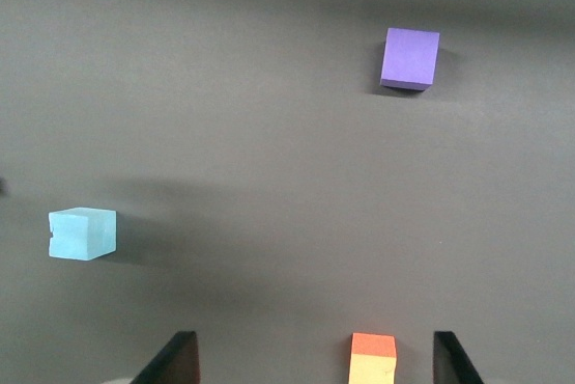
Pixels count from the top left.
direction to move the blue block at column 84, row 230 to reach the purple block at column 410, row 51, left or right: right
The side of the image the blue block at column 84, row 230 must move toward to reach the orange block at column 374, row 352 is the right.
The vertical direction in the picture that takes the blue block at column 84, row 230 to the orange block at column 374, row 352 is down.
